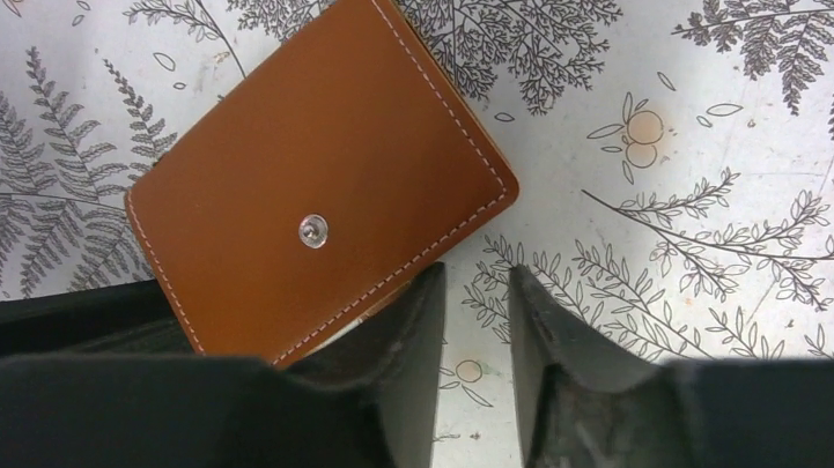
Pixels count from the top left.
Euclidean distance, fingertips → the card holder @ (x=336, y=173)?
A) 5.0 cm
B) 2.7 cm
A) 5.0 cm
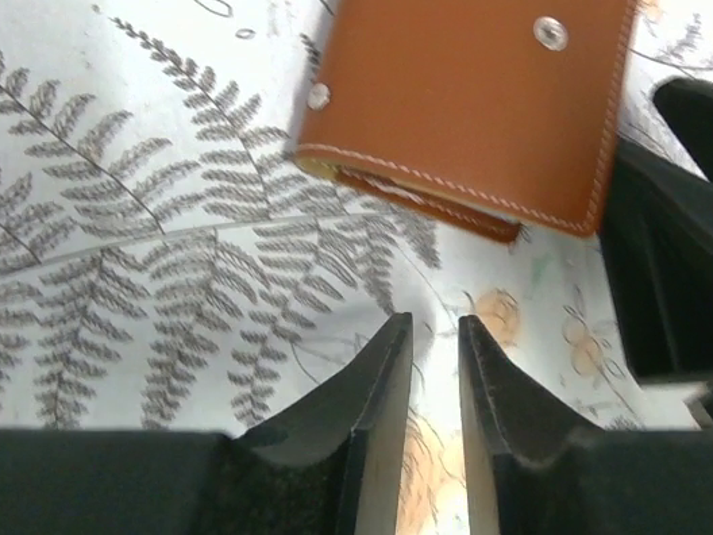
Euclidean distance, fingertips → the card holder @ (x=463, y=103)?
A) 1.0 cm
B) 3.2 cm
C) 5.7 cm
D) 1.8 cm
C) 5.7 cm
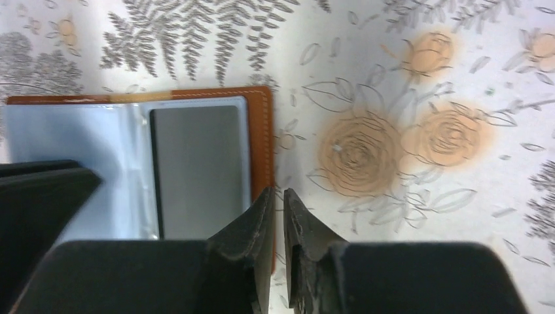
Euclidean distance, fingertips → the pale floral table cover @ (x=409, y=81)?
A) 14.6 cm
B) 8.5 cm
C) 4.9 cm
B) 8.5 cm
